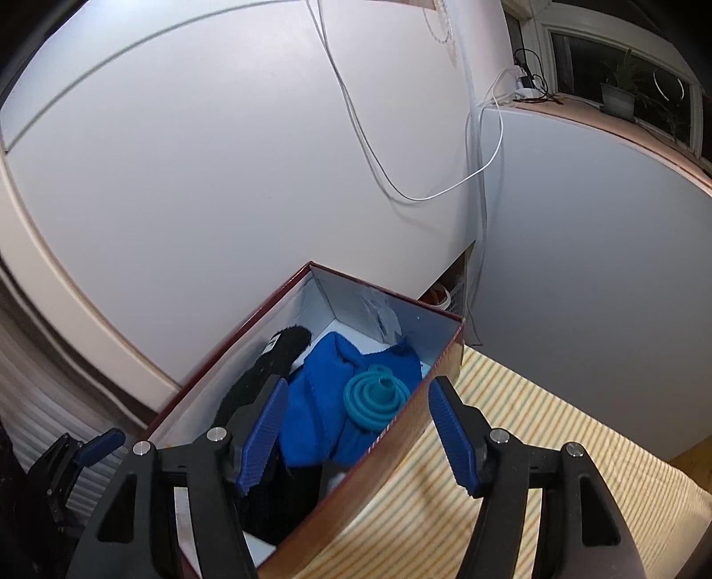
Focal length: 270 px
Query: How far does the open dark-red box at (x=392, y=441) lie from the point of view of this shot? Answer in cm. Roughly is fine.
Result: around 17 cm
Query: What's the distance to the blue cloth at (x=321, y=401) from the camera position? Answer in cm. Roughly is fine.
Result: around 20 cm
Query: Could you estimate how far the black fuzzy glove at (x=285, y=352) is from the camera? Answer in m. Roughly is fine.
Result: around 0.23 m
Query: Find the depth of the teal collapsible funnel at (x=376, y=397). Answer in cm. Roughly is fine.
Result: around 21 cm
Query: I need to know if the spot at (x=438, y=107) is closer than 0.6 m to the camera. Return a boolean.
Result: true
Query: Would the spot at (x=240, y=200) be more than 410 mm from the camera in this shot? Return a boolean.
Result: false
